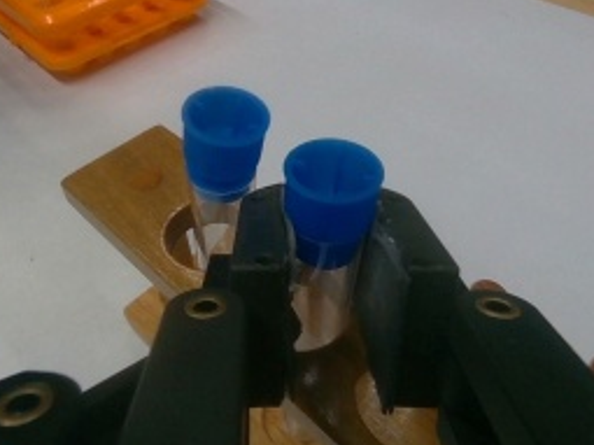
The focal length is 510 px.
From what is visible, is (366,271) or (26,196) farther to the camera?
(26,196)

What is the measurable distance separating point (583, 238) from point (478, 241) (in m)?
0.047

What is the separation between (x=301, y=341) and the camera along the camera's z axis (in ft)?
0.301

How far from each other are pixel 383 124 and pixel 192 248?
7.31 inches

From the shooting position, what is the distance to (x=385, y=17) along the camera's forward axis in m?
0.360

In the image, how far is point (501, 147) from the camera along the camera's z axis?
0.270 m

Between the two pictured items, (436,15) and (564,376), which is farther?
(436,15)

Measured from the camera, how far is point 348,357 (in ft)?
0.302

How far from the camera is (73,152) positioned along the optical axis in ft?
0.884

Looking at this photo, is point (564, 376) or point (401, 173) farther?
point (401, 173)

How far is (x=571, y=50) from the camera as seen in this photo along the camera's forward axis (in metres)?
0.330

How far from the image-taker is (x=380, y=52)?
0.331 m

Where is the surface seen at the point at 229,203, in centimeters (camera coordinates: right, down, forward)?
(-1.1, -0.3, 8.3)

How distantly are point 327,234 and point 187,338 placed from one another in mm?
25

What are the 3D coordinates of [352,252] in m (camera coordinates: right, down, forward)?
(0.009, 0.005, 0.081)

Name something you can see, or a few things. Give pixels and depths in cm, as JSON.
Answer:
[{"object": "blue cap", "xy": [334, 194], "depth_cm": 7.1}, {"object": "wooden rack", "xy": [129, 196], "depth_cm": 13.2}]

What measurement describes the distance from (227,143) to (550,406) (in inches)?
2.00

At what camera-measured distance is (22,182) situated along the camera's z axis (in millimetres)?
255
